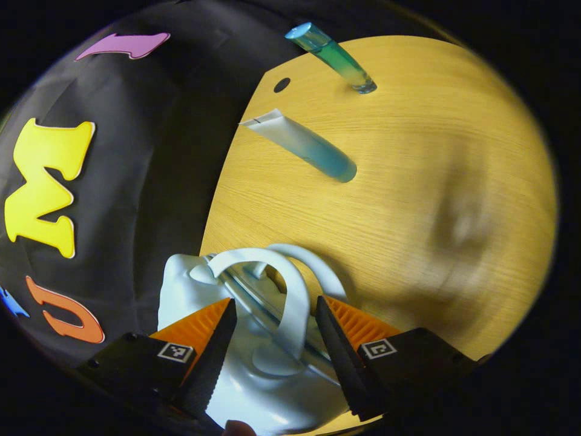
camera to the small pale blue suitcase located at [182, 290] distance pls
Round it. Say it as you would aloud. Answer: fifteen centimetres
is the camera less than 9 centimetres away from the surface at [346, 115]
Reply YES or NO. Answer: NO
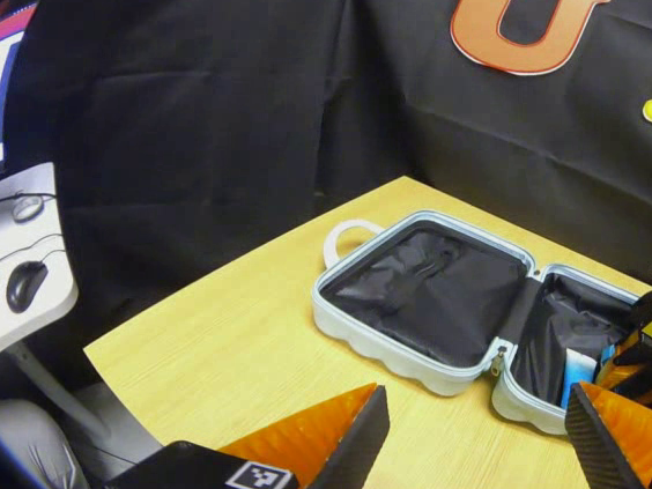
camera to the suitcase located at [399, 361] distance pls
Round it. Say it as you would aloud. Answer: thirty-six centimetres
is the camera less than 200 centimetres away from the surface at [410, 32]
Reply YES or NO. Answer: YES
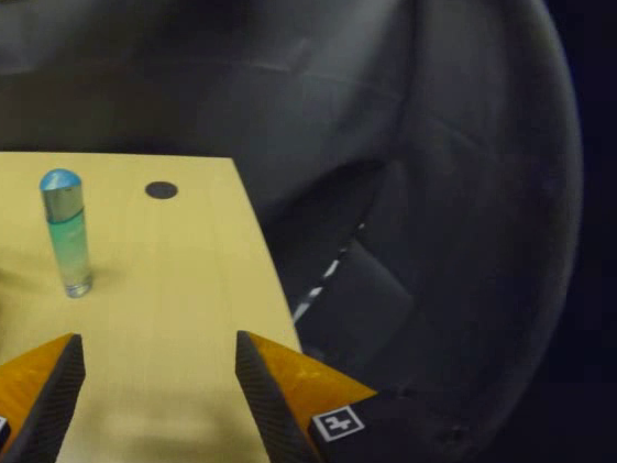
camera to the teal bottle located at [66, 230] distance pls
Round it. Say it as you would aloud. Answer: twenty-three centimetres
is the camera less than 31 centimetres away from the surface at [416, 70]
Reply YES or NO. Answer: NO
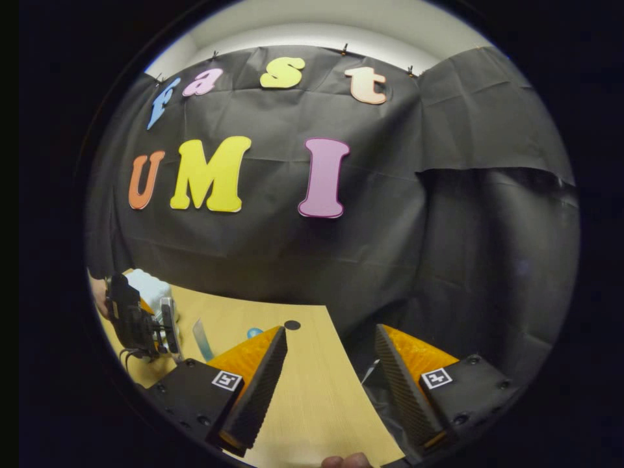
camera to the tube located at [201, 338] distance pls
Round it. Say it as you would aloud. Answer: thirty-three centimetres
is the camera less than 100 centimetres away from the surface at [257, 121]
Reply YES or NO. Answer: YES
